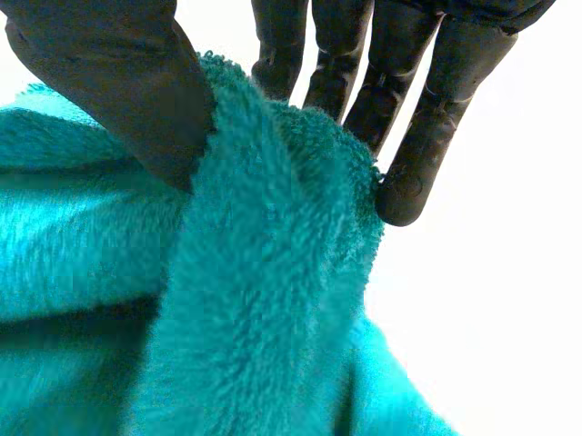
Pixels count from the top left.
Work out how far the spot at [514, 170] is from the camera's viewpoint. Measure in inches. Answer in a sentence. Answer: It's about 22.2 inches away.
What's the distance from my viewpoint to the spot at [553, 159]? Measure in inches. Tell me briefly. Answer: Depth: 21.1 inches.
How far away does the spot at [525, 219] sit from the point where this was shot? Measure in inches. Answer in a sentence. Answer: The spot at [525, 219] sits about 22.6 inches away.
